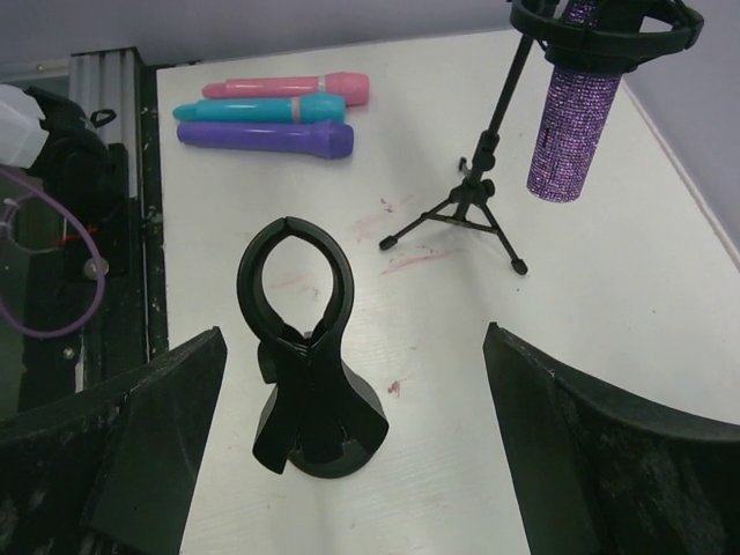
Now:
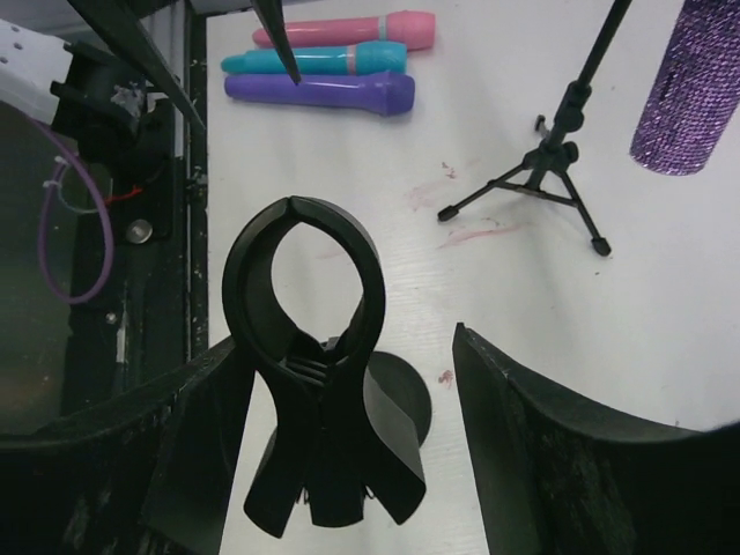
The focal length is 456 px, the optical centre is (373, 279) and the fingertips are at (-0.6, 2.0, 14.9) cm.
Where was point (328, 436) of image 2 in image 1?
[315, 388]
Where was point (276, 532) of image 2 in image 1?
[278, 469]
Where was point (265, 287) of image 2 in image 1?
[260, 289]
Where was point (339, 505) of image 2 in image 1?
[324, 448]
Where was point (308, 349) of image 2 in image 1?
[293, 336]
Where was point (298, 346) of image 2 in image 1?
[286, 333]
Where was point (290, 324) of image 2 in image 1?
[279, 319]
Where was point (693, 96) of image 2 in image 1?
[563, 145]
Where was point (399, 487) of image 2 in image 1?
[368, 425]
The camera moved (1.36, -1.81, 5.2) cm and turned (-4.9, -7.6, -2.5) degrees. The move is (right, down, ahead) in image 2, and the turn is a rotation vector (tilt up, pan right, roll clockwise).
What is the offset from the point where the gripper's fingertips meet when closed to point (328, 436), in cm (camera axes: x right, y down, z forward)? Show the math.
In image 1: (315, 388)
Lens distortion: small
With the camera's turn undone = (315, 388) rotated by (4.9, 7.6, 2.5) degrees = (373, 345)
Shift in y = 345 - 436 = -91 px
Pixels from centre = 345 - 279 = 66 px
Depth = (focal length · move down - pixels from centre · move ahead) / shift = (456 · (-1.81) - 66 · 5.2) / (-91) = (-825.36 - 343.2) / (-91) = -1168.56 / (-91) = 12.8 cm
Right of the camera = (x - centre x) · depth / focal length = (328 - 373) · 12.8 / 456 = -1.3 cm
Down from the camera = (y - centre y) · depth / focal length = (436 - 279) · 12.8 / 456 = 4.4 cm
Offset = (right, down, depth) - fingertips = (-1.3, 4.4, 12.8) - (-0.6, 2.0, 14.9) = (-0.7, 2.4, -2.1) cm
Between the fingers? maybe
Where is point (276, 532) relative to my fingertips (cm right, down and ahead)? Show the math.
In image 1: (278, 469)
Lens distortion: small
With the camera's turn undone = (278, 469) rotated by (4.9, 7.6, 2.5) degrees = (335, 419)
Shift in y = 419 - 532 = -113 px
Pixels from centre = 419 - 279 = 140 px
Depth = (focal length · move down - pixels from centre · move ahead) / shift = (456 · (-1.81) - 140 · 5.2) / (-113) = (-825.36 - 728) / (-113) = -1553.36 / (-113) = 13.7 cm
Right of the camera = (x - centre x) · depth / focal length = (276 - 373) · 13.7 / 456 = -2.9 cm
Down from the camera = (y - centre y) · depth / focal length = (532 - 279) · 13.7 / 456 = 7.6 cm
Offset = (right, down, depth) - fingertips = (-2.9, 7.6, 13.7) - (-0.6, 2.0, 14.9) = (-2.3, 5.6, -1.2) cm
Between the fingers? no
